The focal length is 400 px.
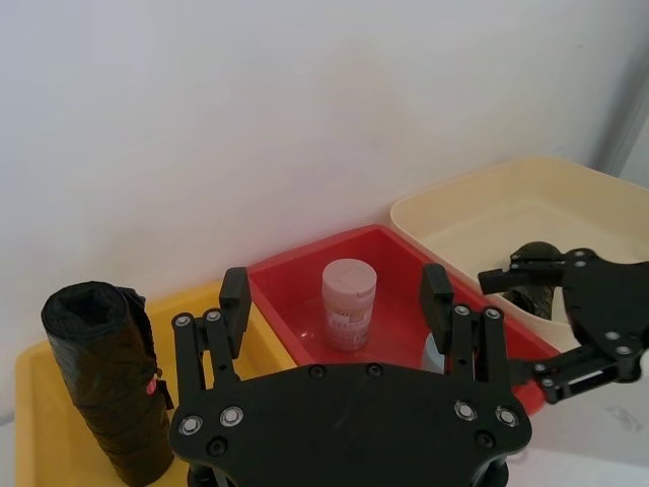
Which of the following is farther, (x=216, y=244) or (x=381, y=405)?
(x=216, y=244)

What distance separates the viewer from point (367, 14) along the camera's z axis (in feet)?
1.160

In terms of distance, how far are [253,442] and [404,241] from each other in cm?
35.8

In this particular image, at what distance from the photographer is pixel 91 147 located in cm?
27.1

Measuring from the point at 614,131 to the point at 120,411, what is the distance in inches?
37.15

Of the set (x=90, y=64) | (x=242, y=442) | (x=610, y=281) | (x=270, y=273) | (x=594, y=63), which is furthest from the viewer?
(x=594, y=63)

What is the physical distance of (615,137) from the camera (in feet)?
2.593

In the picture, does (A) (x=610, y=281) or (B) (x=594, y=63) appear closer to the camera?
(A) (x=610, y=281)

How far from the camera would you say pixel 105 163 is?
28.2 cm

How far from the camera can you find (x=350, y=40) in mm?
357

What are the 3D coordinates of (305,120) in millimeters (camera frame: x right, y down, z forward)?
(-16, -115, 370)

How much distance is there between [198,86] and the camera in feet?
0.978

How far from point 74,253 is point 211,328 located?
20.5 cm

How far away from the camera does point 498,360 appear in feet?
0.444

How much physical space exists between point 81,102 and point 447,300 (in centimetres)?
25.5

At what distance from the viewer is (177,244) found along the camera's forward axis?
0.345 m

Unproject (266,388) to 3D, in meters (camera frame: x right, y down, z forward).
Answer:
(-0.016, 0.041, 0.114)

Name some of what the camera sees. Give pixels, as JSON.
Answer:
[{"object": "garbage bag", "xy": [534, 298]}]
